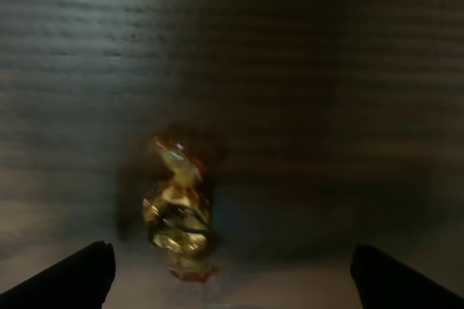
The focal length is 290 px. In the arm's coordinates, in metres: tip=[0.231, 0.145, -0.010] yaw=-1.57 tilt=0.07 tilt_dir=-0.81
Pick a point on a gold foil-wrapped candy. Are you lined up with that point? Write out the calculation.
Gold foil-wrapped candy: at (179, 218)
Spot straight below the gripper: (236, 233)
Gap right in the picture ≈ -0.018 m
Gap up in the picture ≈ 0.016 m
Picture right, in the arm's axes = (cos(yaw), sin(yaw)) = (cos(-1.57), sin(-1.57)) = (0.001, -1.000)
Picture up, in the arm's axes = (-sin(yaw), cos(yaw)) = (1.000, 0.001)
Move = gap right × picture right + gap up × picture up = -0.018 × (0.001, -1.000) + 0.016 × (1.000, 0.001) = (0.016, 0.018) m
Goal = tip + move = (0.231, 0.145) + (0.016, 0.018) = (0.247, 0.163) m
Length of the move = √(0.016² + 0.018²) = 0.024 m
Lined up (within 0.02 m)? 0.024 ≥ 0.02, so no
